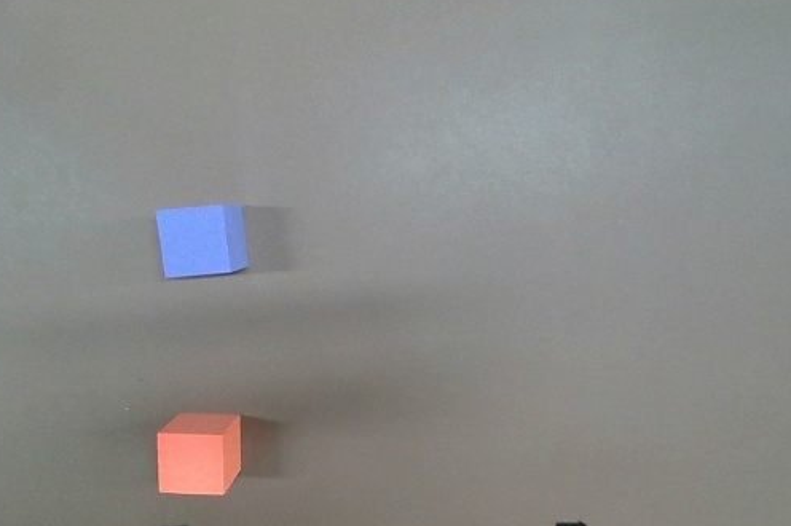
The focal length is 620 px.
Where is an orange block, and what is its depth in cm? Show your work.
Pixel: (200, 455)
Opposite edges: (156, 452), (240, 455)
Apparent size = sqrt((240 - 156)**2 + (455 - 452)**2) = 84 px
True size ~ 7.9 cm
Depth = focal length * true size / apparent size = 620 * 7.9 / 84 = 58.3 cm
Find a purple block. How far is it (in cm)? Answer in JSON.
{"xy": [201, 239], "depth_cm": 53.5}
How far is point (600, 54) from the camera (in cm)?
56.5
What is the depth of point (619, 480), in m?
0.634
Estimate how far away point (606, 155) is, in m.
0.580
